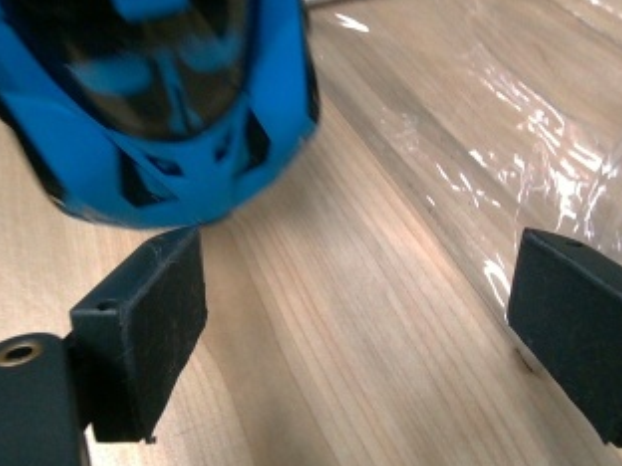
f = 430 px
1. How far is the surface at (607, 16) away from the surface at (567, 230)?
Roughly 0.206 m
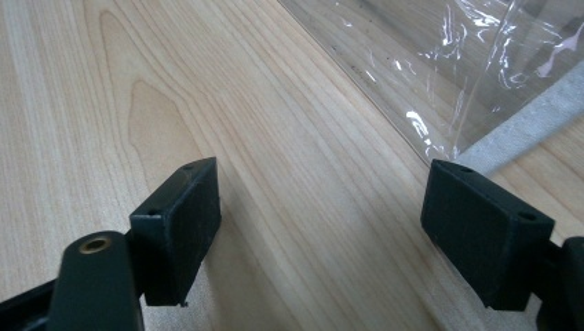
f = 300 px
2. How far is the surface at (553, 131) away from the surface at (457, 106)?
Roughly 0.048 m
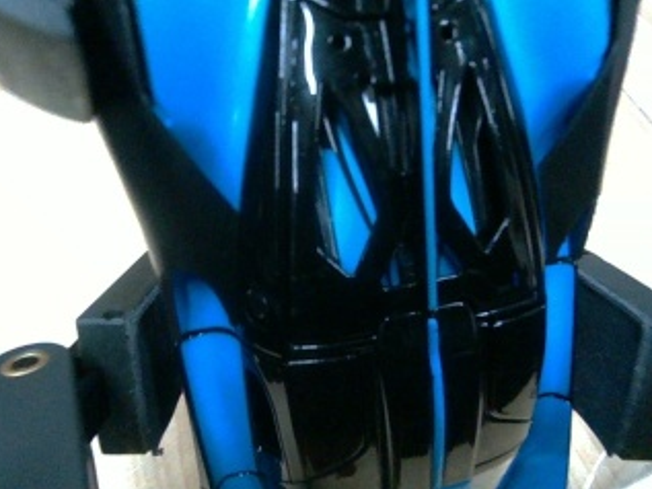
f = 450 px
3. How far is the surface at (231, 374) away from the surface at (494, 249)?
Roughly 0.040 m
